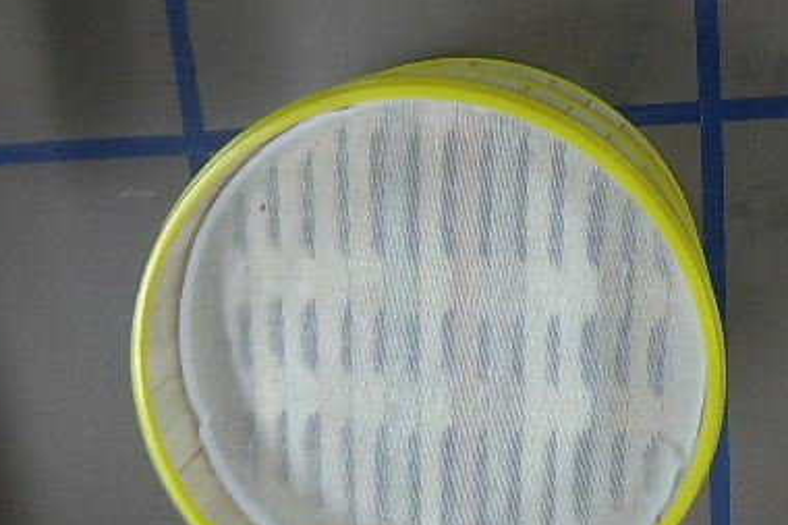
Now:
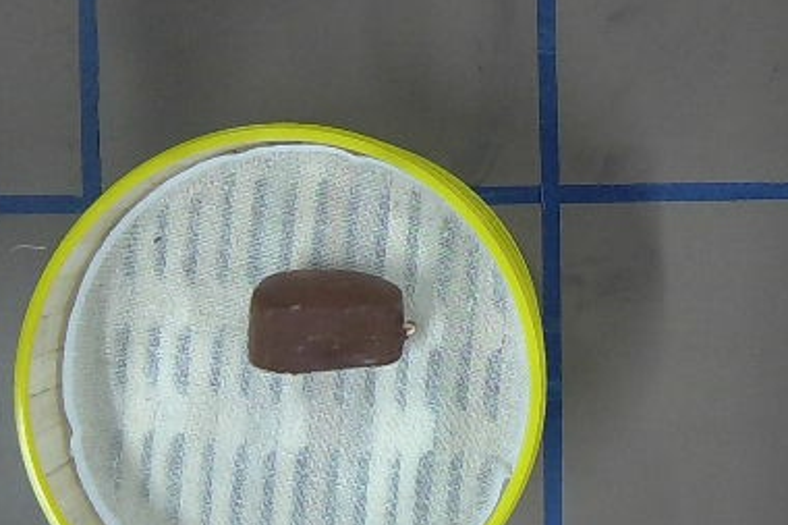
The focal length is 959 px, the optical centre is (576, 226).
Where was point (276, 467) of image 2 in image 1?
[421, 448]
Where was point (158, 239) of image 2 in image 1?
[267, 208]
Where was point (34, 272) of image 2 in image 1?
[145, 219]
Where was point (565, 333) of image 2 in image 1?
[729, 269]
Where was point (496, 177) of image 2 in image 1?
[645, 94]
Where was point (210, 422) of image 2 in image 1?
[345, 402]
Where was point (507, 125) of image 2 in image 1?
[656, 30]
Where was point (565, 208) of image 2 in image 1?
[728, 126]
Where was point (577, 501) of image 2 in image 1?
[746, 449]
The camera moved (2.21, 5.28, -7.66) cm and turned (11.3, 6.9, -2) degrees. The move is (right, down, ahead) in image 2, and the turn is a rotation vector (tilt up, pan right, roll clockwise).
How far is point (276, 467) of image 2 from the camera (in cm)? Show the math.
Match in image 1: (421, 448)
Lens distortion: small
Corrected for the turn = (421, 448) rotated by (-11.3, -6.9, 2) degrees = (272, 661)
Disparity in y = 661 - 467 = 194 px
Pixels from centre = 661 - 226 = 435 px
Depth = (focal length · move down - pixels from centre · move ahead) / disparity = (959 · 5.28 - 435 · (-7.66)) / 194 = (5063.52 - (-3332.1)) / 194 = 8395.62 / 194 = 43.3 cm
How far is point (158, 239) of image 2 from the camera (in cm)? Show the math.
Match in image 1: (267, 208)
Lens distortion: small
Corrected for the turn = (267, 208) rotated by (-11.3, -6.9, 2) degrees = (125, 389)
Disparity in y = 389 - 239 = 150 px
Pixels from centre = 389 - 226 = 163 px
Depth = (focal length · move down - pixels from centre · move ahead) / disparity = (959 · 5.28 - 163 · (-7.66)) / 150 = (5063.52 - (-1248.58)) / 150 = 6312.1 / 150 = 42.1 cm
